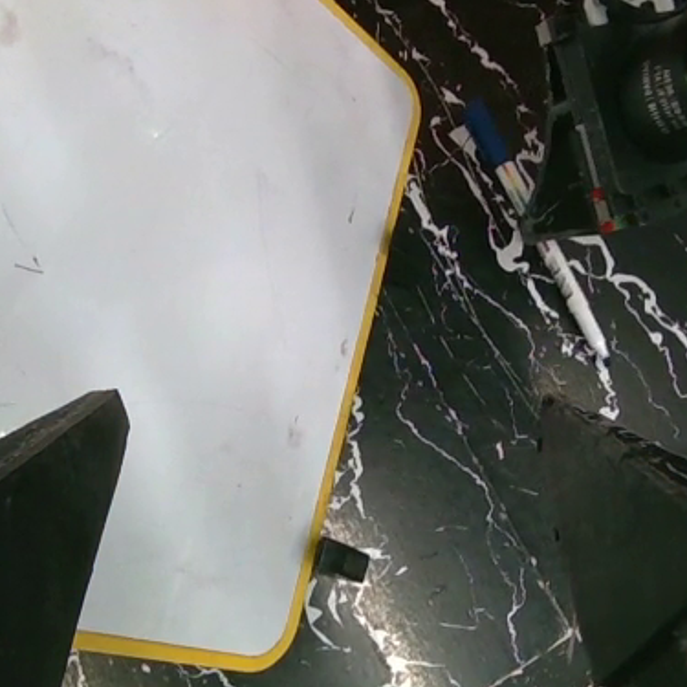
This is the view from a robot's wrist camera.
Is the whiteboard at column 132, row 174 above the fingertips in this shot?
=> yes
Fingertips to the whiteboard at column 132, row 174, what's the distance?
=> 0.156 meters
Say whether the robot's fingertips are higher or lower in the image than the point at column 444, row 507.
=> higher
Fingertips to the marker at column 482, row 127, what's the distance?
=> 0.302 meters
